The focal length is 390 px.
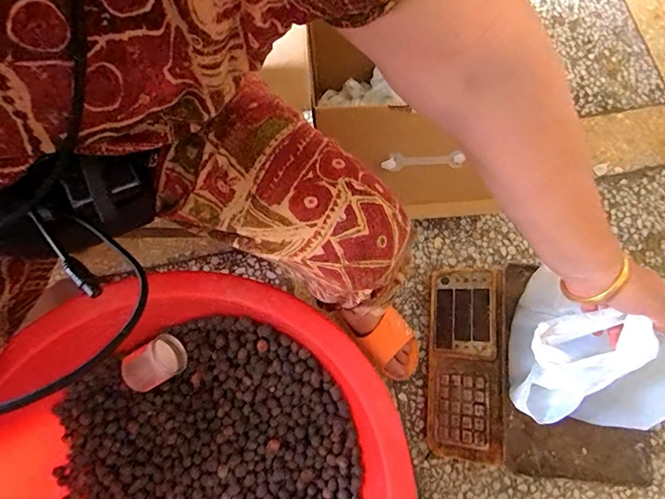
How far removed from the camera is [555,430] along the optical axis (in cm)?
60.3

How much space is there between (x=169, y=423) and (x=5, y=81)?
45.5 cm

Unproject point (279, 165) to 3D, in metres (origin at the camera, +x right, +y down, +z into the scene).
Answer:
(-0.042, -0.068, 0.320)

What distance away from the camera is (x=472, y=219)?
0.81m

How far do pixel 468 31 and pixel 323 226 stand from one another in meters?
0.16

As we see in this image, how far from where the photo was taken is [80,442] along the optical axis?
0.54 metres

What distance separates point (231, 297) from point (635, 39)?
1.12m

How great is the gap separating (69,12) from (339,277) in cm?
23.5

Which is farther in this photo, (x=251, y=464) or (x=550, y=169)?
(x=251, y=464)

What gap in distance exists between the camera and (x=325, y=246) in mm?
304

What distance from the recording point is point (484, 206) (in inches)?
28.91

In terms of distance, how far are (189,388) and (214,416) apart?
0.181 ft

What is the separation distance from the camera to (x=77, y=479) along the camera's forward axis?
547mm

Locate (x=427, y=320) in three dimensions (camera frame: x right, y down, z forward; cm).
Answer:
(18.6, 13.9, 75.0)

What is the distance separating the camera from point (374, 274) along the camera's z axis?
0.32 m

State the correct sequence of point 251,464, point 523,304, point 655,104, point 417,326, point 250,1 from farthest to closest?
point 655,104 > point 417,326 > point 523,304 > point 251,464 > point 250,1

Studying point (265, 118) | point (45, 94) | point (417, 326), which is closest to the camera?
point (45, 94)

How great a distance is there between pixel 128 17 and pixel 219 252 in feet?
1.99

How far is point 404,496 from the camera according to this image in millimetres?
426

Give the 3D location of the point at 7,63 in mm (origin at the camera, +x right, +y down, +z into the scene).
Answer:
(-182, -105, 234)

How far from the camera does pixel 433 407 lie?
2.240 feet

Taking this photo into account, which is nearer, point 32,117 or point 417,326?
point 32,117

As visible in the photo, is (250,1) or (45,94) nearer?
(250,1)
